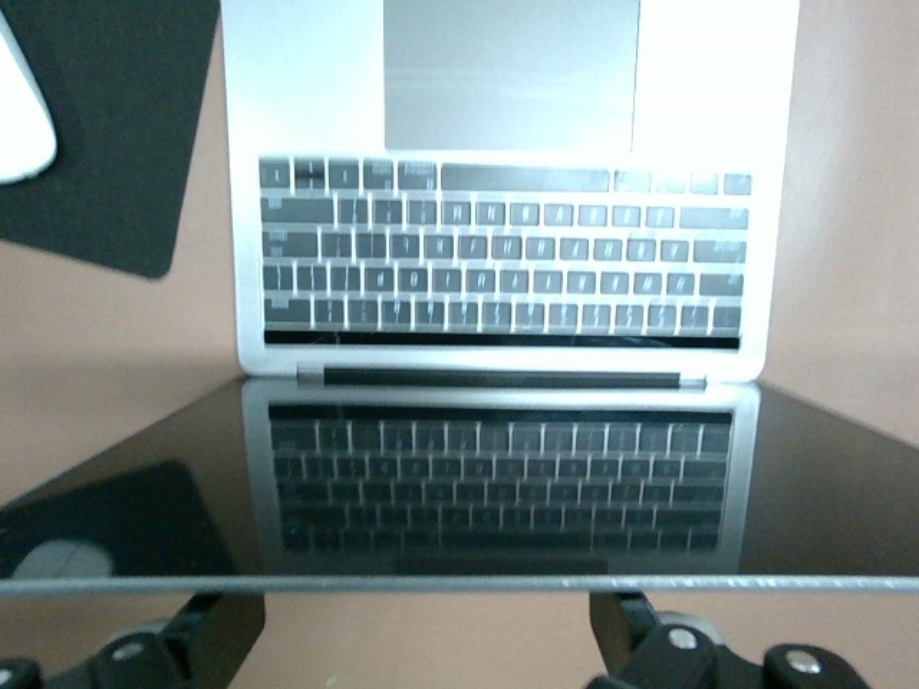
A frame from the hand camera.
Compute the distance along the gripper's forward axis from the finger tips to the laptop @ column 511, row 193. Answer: 15cm more.
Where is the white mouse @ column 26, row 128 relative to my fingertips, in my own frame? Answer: 22cm to the left, 17cm up and 14cm forward.
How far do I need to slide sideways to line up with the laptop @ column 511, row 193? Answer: About 4cm to the right, I think.
